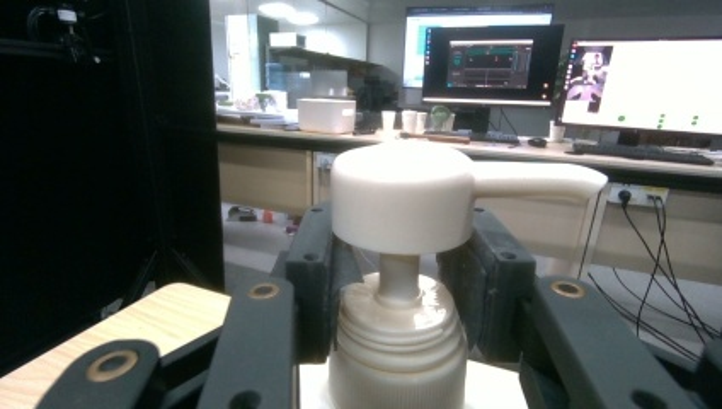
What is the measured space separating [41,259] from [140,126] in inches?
20.65

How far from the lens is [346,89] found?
15.981ft

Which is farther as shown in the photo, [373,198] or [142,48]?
[142,48]

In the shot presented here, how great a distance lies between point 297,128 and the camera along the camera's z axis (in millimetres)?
1759

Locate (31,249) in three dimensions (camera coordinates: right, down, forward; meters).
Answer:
(-1.015, 0.139, 1.134)

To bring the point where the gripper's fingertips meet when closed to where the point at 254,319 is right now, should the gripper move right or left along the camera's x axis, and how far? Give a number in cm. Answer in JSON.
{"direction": "left", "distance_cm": 2.7}

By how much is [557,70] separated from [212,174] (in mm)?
1502

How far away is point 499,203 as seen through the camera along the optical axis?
4.730ft

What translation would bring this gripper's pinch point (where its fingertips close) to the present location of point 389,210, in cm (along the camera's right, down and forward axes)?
(-0.3, -0.5, -3.9)

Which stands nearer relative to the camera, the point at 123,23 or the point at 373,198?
the point at 373,198

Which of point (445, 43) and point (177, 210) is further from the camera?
point (445, 43)

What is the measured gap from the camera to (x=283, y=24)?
481.8cm

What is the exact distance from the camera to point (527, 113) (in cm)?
181.1

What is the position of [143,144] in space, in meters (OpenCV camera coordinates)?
(-0.777, -0.217, 1.321)

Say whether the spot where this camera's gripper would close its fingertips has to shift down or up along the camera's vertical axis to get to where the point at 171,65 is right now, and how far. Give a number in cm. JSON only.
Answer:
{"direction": "up", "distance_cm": 48.2}

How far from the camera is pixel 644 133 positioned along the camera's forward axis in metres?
1.51

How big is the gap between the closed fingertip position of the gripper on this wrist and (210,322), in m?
0.51

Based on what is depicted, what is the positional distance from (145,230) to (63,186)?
33.2cm

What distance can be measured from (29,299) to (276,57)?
450.0 cm

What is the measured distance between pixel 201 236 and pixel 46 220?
1.574 feet

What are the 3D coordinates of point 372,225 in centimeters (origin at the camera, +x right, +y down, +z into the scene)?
(0.2, 0.4, 7.5)

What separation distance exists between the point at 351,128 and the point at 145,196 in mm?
909

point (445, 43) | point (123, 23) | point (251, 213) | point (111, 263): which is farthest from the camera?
point (251, 213)

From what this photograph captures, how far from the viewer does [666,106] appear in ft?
4.69

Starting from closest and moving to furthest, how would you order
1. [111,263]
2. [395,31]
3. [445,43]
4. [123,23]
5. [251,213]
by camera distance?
1. [123,23]
2. [111,263]
3. [445,43]
4. [251,213]
5. [395,31]

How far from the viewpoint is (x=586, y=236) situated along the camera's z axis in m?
1.38

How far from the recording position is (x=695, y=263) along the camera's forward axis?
1.23m
